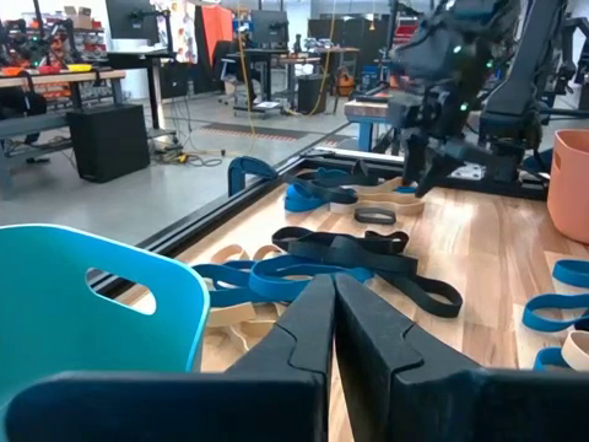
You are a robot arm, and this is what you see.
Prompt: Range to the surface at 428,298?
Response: ~37.2 cm.

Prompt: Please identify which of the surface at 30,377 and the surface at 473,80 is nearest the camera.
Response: The surface at 30,377.

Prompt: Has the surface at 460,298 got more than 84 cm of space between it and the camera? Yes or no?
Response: No.

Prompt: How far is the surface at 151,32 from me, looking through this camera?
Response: ~437.3 cm.

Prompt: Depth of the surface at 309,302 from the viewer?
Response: ~8.5 cm.

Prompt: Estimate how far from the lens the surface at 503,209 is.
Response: ~62.2 cm.

